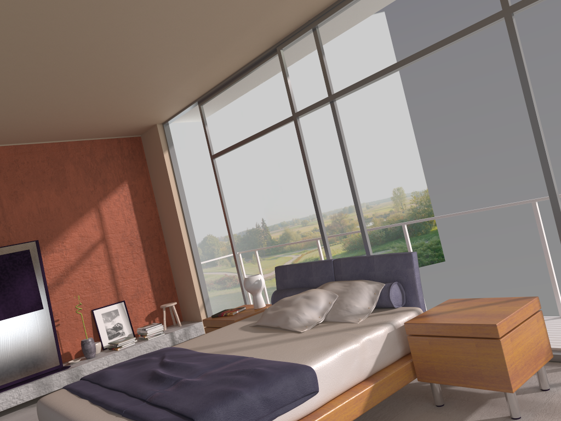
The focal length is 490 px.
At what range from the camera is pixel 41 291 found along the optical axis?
19.0ft

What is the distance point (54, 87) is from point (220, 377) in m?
3.44

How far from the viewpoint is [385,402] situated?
11.0ft

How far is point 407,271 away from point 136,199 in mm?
4736

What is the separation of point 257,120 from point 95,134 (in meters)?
17.6

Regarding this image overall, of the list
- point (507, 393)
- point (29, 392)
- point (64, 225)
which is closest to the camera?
point (507, 393)

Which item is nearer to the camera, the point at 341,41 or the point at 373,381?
the point at 373,381

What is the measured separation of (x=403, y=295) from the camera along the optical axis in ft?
12.0

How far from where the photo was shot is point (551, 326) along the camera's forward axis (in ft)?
12.7

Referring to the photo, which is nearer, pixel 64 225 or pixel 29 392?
pixel 29 392

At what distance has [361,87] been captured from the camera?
428 centimetres

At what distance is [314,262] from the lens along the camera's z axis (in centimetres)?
445

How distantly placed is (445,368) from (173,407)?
1.62 metres

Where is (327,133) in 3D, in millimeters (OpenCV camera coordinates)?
(2336, -3794, 23948)

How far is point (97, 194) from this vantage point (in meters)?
6.84

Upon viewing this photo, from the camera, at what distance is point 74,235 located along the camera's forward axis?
21.5 ft

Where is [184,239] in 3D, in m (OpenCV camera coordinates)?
(-1.37, 0.41, 6.92)

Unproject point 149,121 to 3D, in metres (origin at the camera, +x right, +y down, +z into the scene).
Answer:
(-1.82, -1.23, 6.76)

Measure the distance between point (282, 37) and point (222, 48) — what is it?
0.61 metres

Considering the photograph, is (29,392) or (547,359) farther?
(29,392)

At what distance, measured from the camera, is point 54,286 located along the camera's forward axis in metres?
6.30

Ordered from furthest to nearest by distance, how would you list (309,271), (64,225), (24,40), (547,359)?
1. (64,225)
2. (309,271)
3. (24,40)
4. (547,359)

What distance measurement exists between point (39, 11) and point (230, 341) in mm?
2730
